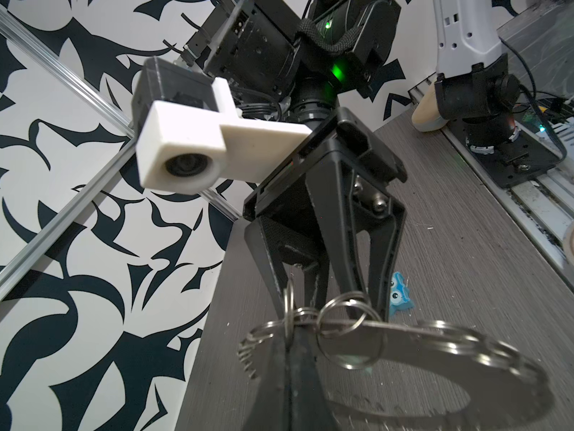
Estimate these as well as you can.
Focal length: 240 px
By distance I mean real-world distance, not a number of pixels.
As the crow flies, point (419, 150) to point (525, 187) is 20.1 cm.
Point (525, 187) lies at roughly 34.1 cm from the camera.
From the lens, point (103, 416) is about 48.6 cm away.
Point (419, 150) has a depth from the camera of 51.0 cm.
